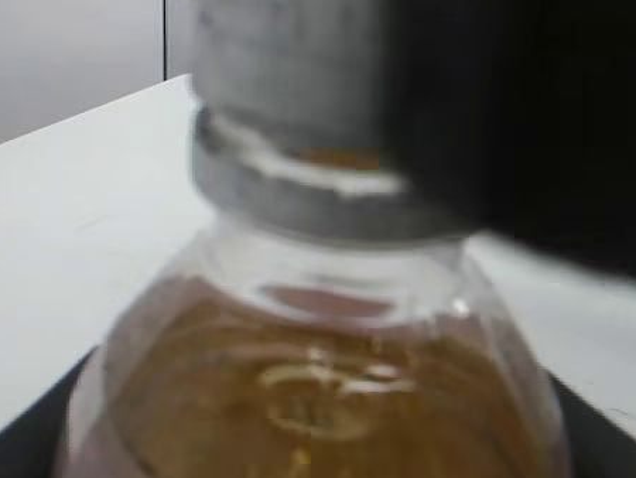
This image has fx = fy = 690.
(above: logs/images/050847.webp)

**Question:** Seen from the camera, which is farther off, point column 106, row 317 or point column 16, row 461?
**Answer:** point column 106, row 317

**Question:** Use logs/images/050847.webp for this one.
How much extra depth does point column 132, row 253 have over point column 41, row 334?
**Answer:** 6.8 centimetres

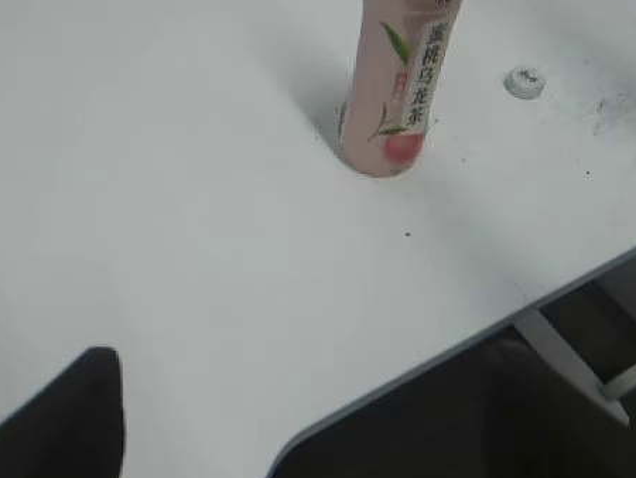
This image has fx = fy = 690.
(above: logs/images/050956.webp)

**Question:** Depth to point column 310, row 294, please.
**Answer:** 44.2 centimetres

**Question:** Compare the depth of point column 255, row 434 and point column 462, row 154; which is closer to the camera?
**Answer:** point column 255, row 434

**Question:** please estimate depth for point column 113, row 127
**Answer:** 51.4 centimetres

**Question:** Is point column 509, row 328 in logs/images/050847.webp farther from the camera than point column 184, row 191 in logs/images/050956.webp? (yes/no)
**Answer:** no

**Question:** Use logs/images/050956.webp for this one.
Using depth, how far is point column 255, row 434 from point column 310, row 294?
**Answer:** 9.5 centimetres

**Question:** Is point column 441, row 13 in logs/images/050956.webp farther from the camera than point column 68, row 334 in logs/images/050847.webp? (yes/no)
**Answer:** yes

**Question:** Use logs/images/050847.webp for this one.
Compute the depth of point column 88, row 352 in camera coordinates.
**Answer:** 33.3 centimetres

